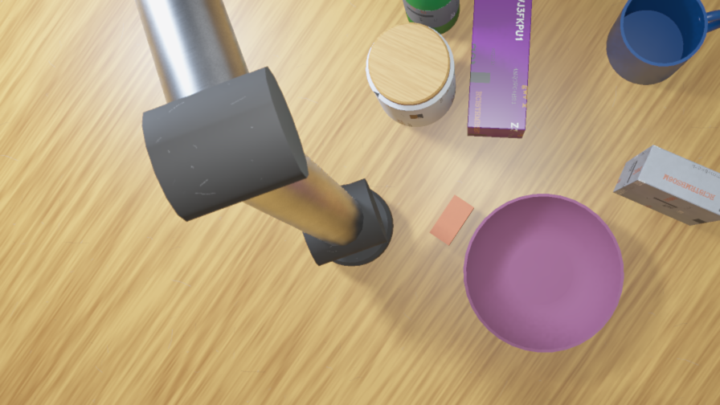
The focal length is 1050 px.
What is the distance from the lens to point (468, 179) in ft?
3.776

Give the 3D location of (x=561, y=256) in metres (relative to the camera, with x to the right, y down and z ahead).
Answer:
(0.217, 0.058, 1.132)

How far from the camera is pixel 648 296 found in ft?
3.686

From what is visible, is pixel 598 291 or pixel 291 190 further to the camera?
pixel 598 291

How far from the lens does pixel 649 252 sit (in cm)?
112.6

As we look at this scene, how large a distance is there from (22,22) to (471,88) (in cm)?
53.0

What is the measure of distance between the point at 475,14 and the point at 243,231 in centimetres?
34.8

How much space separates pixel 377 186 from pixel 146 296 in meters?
0.288

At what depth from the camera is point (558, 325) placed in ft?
3.667

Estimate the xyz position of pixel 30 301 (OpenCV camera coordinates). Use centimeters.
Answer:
(-37.5, 11.3, 119.5)

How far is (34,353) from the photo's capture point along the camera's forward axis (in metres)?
1.190

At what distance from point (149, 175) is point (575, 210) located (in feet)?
1.555

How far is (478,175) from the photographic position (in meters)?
1.150

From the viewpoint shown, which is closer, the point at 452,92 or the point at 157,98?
the point at 452,92

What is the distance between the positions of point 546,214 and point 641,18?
0.782ft

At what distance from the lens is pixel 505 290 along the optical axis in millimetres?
1135

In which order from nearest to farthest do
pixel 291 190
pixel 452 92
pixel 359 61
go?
1. pixel 291 190
2. pixel 452 92
3. pixel 359 61

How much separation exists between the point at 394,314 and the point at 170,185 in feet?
2.011

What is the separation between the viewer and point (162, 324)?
117.7cm

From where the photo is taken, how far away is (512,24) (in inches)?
42.52

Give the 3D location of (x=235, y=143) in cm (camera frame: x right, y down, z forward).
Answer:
(-6.7, -3.2, 56.2)

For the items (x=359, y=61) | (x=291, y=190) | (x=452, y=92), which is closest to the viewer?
(x=291, y=190)
